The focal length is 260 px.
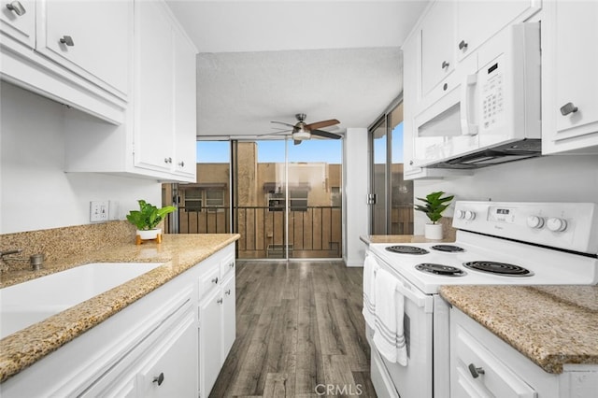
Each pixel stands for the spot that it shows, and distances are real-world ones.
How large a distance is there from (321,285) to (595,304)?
9.93ft

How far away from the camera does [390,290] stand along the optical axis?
45.1 inches

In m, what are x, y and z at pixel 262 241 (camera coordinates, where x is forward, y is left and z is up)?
(5.32, 0.76, -0.88)

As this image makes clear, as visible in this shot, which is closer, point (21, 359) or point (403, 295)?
point (21, 359)

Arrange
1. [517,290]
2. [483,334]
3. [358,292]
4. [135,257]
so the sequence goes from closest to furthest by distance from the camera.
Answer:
[483,334], [517,290], [135,257], [358,292]

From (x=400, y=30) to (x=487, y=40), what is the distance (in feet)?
3.04

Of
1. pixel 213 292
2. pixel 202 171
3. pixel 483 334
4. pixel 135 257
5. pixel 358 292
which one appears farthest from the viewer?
pixel 202 171

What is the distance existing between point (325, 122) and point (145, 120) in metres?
2.38

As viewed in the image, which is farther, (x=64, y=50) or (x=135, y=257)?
(x=135, y=257)

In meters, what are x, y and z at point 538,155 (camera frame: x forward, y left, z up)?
(1.20, -1.12, 0.20)

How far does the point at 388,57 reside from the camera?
7.80 feet

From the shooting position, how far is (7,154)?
104 cm

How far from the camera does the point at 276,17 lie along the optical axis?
169cm

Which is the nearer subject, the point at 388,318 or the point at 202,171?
the point at 388,318

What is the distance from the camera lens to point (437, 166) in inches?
66.1

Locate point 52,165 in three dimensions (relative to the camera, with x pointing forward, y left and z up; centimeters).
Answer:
(124, 118, 16)

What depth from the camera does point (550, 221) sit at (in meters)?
1.00

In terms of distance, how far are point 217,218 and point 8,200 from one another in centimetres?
439

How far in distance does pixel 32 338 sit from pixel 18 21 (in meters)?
0.91

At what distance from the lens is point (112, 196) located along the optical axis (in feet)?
5.34

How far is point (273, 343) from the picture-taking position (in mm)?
2117

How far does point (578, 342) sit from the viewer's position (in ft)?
1.72

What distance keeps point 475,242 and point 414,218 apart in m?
1.19
